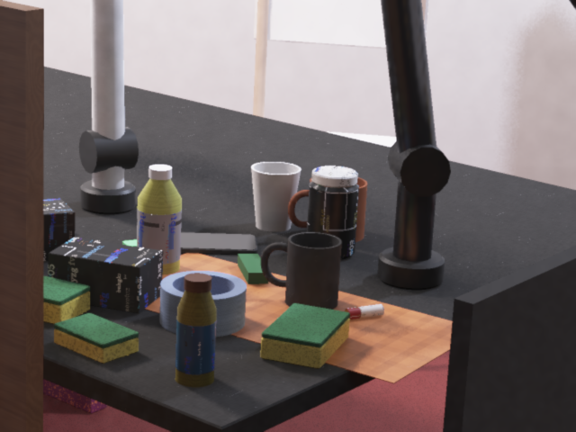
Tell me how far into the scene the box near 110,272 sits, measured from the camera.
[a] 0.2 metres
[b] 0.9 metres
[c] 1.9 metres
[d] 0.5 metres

c

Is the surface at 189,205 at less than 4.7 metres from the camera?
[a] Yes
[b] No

a

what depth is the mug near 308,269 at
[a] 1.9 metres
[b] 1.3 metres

a

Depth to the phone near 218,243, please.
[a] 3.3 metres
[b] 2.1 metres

b

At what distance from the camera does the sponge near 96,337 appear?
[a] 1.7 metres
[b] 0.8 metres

a

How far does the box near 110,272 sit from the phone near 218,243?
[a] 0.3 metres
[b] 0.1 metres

a

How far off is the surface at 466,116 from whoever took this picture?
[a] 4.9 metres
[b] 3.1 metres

a

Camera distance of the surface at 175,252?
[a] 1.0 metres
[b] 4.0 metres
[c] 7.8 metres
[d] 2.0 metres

d

